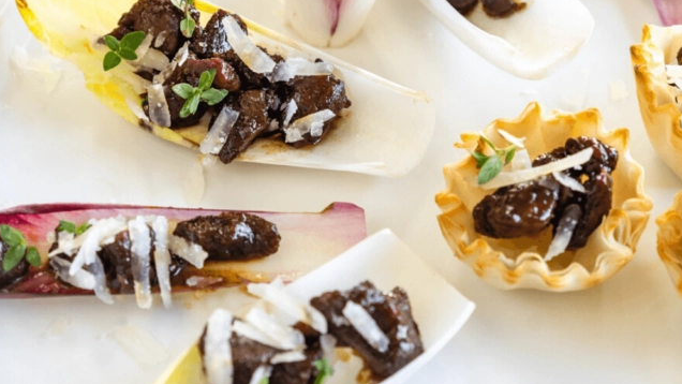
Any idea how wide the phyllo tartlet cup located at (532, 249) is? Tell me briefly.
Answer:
The phyllo tartlet cup located at (532, 249): about 4.6 cm.
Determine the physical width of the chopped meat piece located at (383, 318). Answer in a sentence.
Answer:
I'd put it at 1.6 cm.
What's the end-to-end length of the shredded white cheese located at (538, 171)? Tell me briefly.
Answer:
2.4 cm.
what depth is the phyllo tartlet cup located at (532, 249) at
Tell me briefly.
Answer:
Maybe 36.7 cm.
